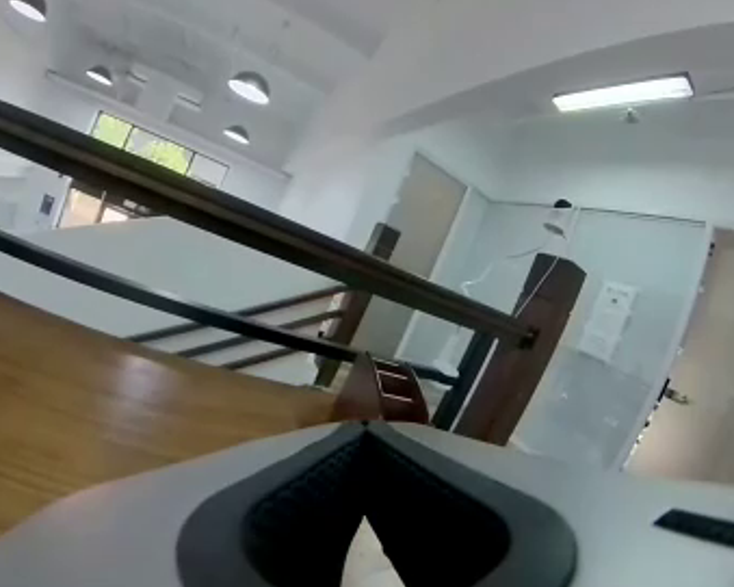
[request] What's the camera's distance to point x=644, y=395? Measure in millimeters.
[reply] The depth is 2137mm.
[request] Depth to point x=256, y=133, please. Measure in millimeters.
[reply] The depth is 6692mm.
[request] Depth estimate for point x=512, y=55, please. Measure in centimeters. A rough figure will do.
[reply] Roughly 141cm from the viewpoint.
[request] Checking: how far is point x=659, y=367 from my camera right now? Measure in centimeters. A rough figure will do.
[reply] Roughly 208cm from the viewpoint.
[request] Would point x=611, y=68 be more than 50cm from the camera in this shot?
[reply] Yes.
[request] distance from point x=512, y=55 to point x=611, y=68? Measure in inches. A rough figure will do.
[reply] I get 23in.
